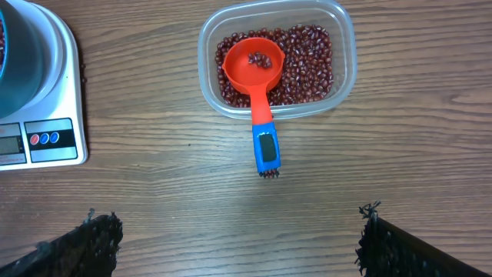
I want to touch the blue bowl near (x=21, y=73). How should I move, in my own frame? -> left by 23.9 cm / up by 2.3 cm / forward by 19.5 cm
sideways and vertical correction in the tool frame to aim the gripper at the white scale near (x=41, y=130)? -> left by 26.9 cm / down by 5.7 cm
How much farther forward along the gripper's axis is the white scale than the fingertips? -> ~22.8 cm
